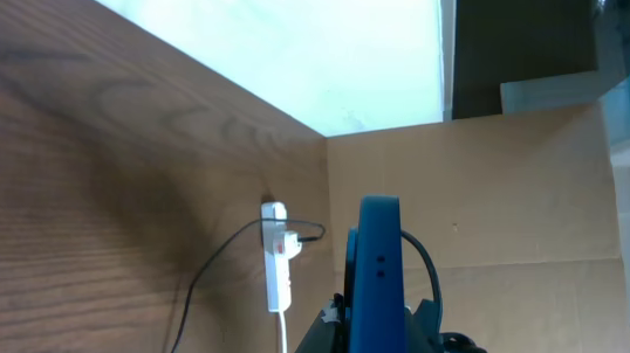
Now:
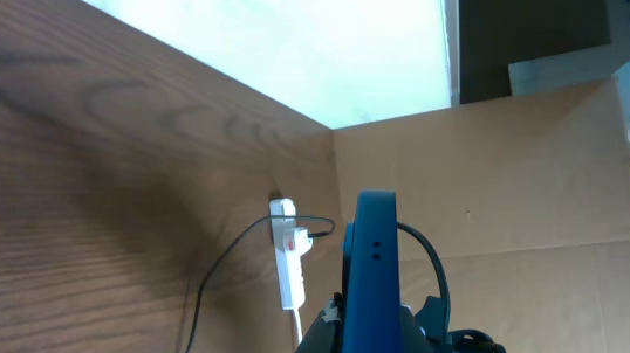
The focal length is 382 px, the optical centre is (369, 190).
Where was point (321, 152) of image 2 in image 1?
[314, 159]
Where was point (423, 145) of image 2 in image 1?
[414, 157]
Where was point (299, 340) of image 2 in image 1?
[288, 341]
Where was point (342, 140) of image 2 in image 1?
[335, 148]
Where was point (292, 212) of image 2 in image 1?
[283, 215]
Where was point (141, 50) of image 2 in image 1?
[148, 51]
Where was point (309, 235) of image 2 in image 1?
[299, 239]
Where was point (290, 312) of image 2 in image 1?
[276, 315]
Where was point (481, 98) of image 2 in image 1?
[473, 115]
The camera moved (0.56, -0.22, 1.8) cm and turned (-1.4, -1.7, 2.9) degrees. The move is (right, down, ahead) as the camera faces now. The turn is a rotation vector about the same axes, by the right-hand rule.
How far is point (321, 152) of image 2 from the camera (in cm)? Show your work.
In image 1: (314, 159)
Lens distortion: small
With the camera's turn undone = (314, 159) rotated by (1.4, 1.7, -2.9) degrees = (324, 152)
Shift in x = 324 − 321 = 3 px, too small to triangulate
Depth by eye ≈ 102.8 cm
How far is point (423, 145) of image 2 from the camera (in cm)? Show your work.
In image 1: (414, 157)
Lens distortion: small
With the camera's turn undone = (414, 157) rotated by (1.4, 1.7, -2.9) degrees = (424, 145)
Shift in x = 424 − 423 = 1 px, too small to triangulate
Depth by eye ≈ 105.2 cm
